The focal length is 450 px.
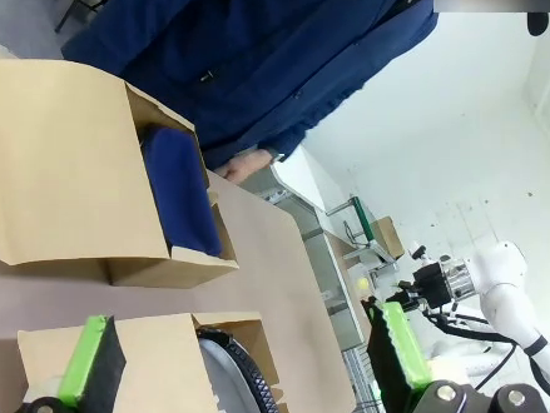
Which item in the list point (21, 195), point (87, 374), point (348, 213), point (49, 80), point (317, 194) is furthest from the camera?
point (348, 213)

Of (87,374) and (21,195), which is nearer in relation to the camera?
(87,374)

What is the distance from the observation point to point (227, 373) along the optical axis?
1.626 feet

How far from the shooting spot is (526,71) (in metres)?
3.127

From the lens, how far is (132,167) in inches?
18.79

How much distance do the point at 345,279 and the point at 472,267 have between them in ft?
4.045

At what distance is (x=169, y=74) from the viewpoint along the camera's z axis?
30.57 inches

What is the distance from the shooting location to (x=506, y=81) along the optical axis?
126.37 inches

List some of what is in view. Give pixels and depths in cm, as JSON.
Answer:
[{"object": "pouch", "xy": [239, 396], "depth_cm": 49.4}]

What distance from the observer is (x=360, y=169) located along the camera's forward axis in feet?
12.709

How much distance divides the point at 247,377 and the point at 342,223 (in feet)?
6.380

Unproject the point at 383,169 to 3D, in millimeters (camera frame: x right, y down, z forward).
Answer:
(928, -309, 3778)

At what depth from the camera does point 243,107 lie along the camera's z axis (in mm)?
829

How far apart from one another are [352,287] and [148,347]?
182.3 centimetres

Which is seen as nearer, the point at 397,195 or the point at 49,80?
the point at 49,80

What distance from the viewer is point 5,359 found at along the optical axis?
0.324m

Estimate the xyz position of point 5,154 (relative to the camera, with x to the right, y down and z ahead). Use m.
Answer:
(-0.243, -0.046, 0.359)

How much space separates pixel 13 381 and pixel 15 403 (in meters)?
0.020
